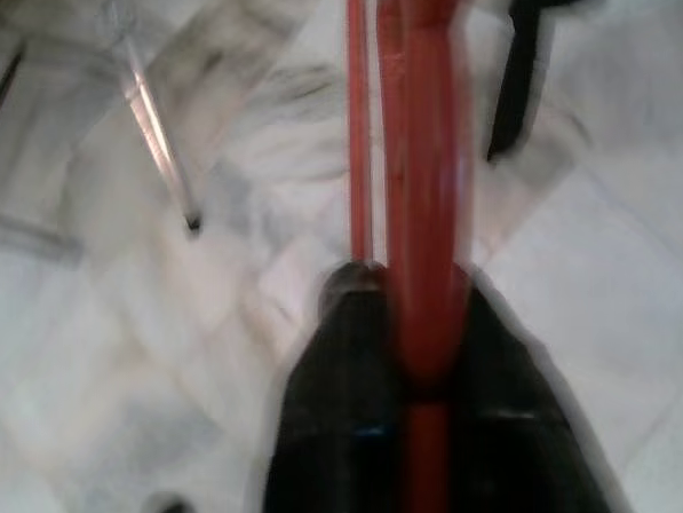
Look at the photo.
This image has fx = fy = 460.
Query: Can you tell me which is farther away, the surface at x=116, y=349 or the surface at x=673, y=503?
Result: Between the surface at x=116, y=349 and the surface at x=673, y=503, the object deeper in the scene is the surface at x=116, y=349.
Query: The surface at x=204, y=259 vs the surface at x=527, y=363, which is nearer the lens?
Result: Between the surface at x=204, y=259 and the surface at x=527, y=363, the one more in the foreground is the surface at x=527, y=363.
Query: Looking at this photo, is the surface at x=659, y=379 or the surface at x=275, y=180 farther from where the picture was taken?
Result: Of the surface at x=659, y=379 and the surface at x=275, y=180, the one with the larger depth is the surface at x=275, y=180.
